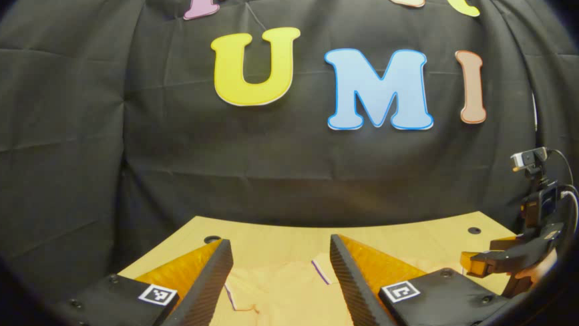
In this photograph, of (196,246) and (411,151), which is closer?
(196,246)

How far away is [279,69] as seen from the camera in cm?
75.1

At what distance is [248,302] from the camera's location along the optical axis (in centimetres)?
37.9

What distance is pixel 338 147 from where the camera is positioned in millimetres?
761

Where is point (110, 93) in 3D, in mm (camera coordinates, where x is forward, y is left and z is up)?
(722, 883, 364)

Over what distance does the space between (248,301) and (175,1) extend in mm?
1458

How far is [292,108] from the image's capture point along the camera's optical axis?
769 mm

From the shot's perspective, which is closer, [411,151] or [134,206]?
[411,151]

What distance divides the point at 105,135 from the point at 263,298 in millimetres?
1002

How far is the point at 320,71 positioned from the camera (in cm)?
74.0

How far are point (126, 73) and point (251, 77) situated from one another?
0.70m

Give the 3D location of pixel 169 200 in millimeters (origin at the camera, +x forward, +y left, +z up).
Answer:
(858, 541, -206)

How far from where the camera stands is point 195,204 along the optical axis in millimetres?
855

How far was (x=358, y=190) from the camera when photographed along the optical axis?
765 millimetres

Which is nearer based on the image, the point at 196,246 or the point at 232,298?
the point at 232,298

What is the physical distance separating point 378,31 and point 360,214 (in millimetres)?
828

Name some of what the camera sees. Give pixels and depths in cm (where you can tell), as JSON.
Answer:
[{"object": "cable", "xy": [575, 204]}, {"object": "table", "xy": [407, 238], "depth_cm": 60.9}, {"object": "shirt", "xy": [287, 312]}]

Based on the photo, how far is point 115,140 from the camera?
78.7cm
